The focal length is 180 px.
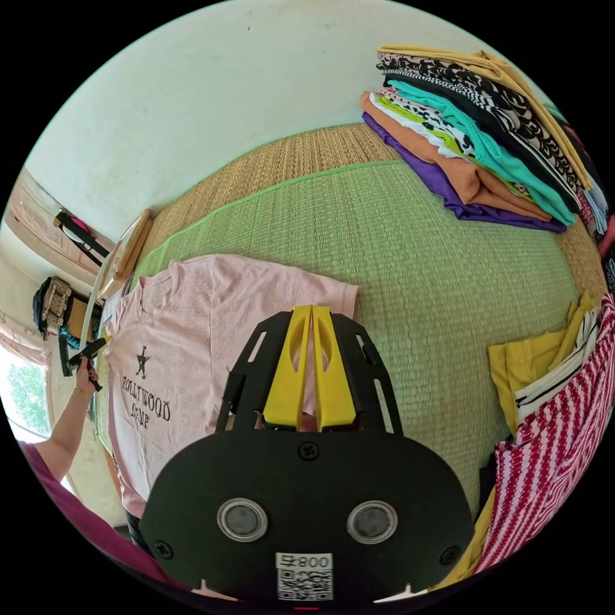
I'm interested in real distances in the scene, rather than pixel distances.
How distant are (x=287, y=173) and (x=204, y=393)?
1.271 feet

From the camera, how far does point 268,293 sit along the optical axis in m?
0.20

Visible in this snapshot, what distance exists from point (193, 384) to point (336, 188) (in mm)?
348

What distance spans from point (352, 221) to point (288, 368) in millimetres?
197

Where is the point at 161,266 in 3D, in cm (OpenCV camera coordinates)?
(-34.6, -10.4, 32.7)

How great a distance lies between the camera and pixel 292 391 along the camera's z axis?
0.07 meters

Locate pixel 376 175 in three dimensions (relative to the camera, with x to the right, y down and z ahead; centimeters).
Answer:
(10.1, -20.4, 21.3)

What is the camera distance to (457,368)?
0.396 feet

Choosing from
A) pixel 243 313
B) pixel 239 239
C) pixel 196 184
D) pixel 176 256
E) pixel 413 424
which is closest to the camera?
pixel 413 424

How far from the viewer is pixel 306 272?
0.645 feet

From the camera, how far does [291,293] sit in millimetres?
194

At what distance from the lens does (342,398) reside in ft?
0.21

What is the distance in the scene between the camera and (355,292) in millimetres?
170

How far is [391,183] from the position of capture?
0.664 feet

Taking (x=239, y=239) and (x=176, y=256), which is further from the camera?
(x=176, y=256)

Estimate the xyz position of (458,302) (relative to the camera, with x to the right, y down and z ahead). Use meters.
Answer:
(0.143, -0.008, 0.136)

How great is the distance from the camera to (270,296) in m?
0.20

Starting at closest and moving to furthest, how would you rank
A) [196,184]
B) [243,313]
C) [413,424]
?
[413,424] → [243,313] → [196,184]

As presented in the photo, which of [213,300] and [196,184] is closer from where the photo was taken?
[213,300]

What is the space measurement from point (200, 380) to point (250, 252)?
0.617 feet

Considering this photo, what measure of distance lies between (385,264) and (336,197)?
13.0 centimetres

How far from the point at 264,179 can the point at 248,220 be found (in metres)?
0.12
